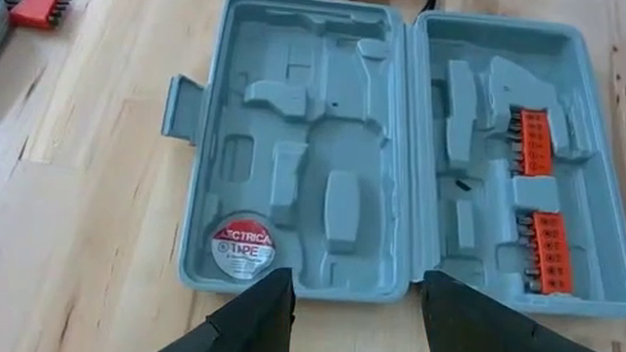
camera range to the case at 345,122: 27.5 cm
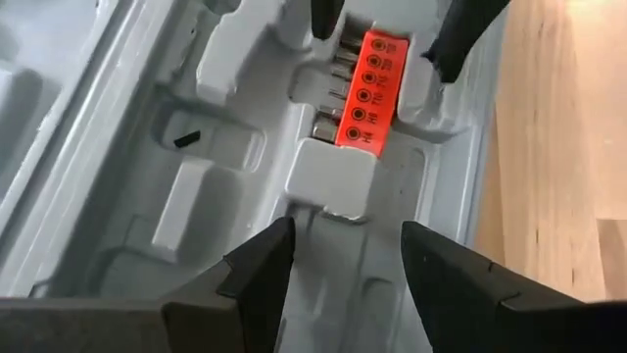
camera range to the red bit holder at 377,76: 11.3 cm
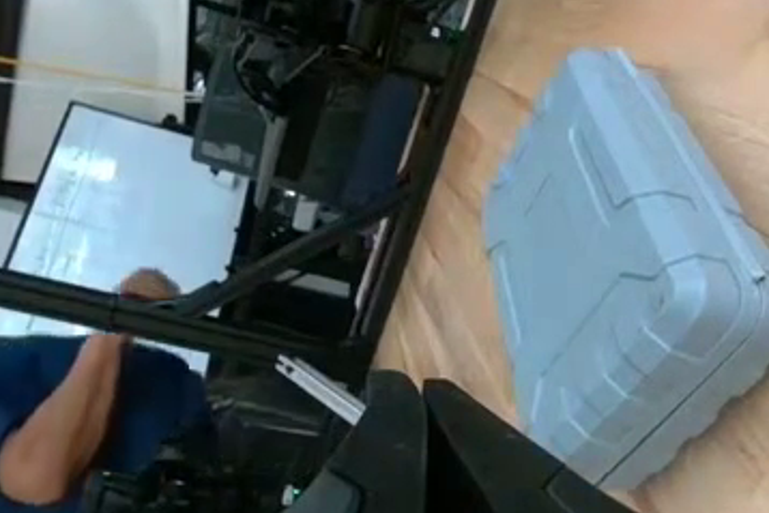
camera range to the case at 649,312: 24.4 cm
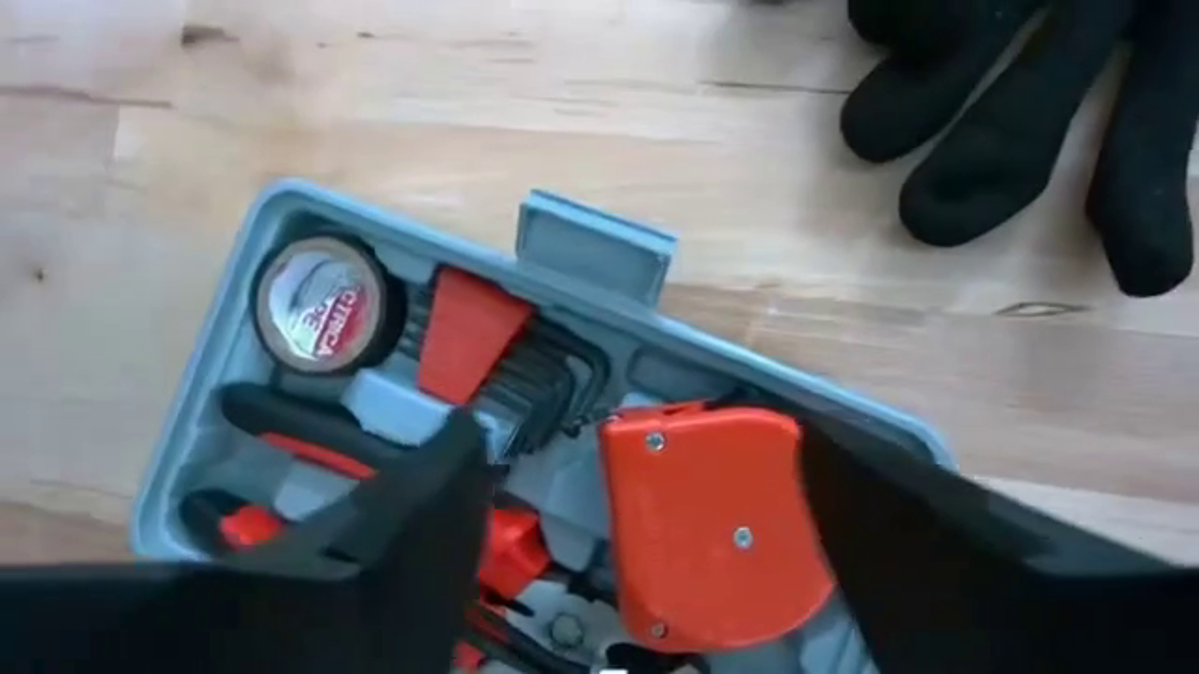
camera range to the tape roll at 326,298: 18.2 cm
